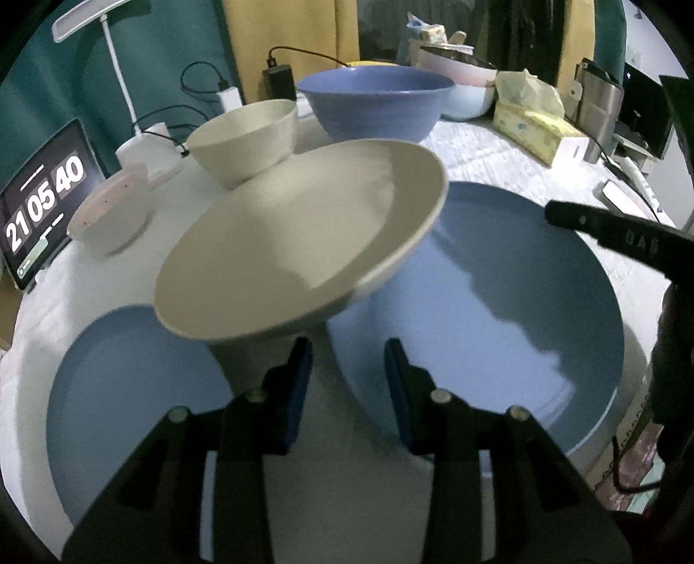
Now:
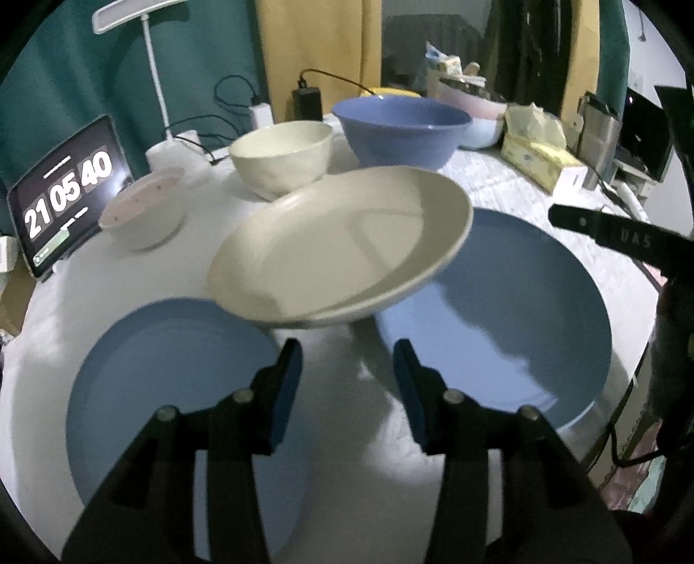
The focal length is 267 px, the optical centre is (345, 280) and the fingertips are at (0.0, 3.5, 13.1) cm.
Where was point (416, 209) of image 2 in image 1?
[387, 185]
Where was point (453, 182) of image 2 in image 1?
[430, 152]
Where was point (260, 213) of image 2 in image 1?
[217, 204]
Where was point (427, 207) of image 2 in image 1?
[399, 181]
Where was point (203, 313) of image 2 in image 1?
[157, 323]
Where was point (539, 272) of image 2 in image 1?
[539, 258]
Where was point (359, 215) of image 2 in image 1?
[322, 198]
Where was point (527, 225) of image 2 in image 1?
[523, 201]
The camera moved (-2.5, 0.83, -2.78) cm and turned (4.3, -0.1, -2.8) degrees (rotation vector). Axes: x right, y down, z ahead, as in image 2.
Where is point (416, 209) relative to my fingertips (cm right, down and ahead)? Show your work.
Same point in image 1: (387, 185)
Lens distortion: small
Corrected for the turn = (387, 185) rotated by (-4.3, 0.1, 2.8) degrees = (391, 209)
Disparity in x = 391 - 416 = -25 px
Pixels from centre = 391 - 345 = 46 px
Depth = (focal length × move right - pixels from centre × move ahead) / disparity = (267 × (-2.5) - 46 × (-2.78)) / (-25) = (-667.5 - (-127.88)) / (-25) = -539.62 / (-25) = 21.6 cm
Right of the camera ≈ 6.0 cm
Down from the camera ≈ -6.0 cm
From the fingertips = (right, down, depth) - fingertips = (6.0, -6.0, 21.6) - (0.0, 3.5, 13.1) = (6.0, -9.5, 8.5) cm
Would closing now pinch that exact spot? no
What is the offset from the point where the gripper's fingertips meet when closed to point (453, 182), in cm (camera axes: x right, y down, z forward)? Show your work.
Same point in image 1: (430, 152)
Lens distortion: too large to triangulate
Estimated depth ≈ 18.2 cm
Right of the camera ≈ 8.3 cm
Down from the camera ≈ -7.5 cm
From the fingertips = (right, down, depth) - fingertips = (8.3, -7.5, 18.2) - (0.0, 3.5, 13.1) = (8.3, -11.0, 5.1) cm
Would closing now pinch that exact spot? no
